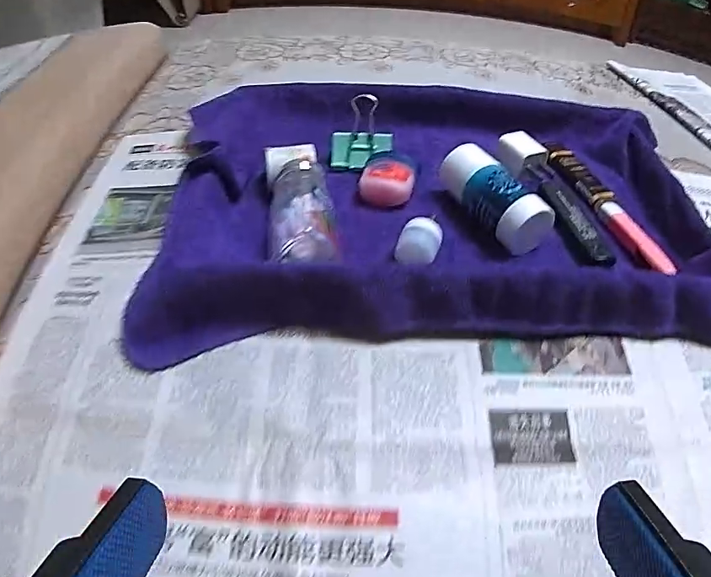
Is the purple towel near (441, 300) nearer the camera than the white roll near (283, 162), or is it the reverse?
The purple towel
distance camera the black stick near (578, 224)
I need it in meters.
Around 0.315m
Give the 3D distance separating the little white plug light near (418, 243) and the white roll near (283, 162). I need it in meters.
Around 0.104m
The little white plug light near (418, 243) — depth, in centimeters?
Around 28.2cm
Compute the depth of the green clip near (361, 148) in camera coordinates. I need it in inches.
Around 13.9in
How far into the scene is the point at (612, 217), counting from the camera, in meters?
Around 0.324m
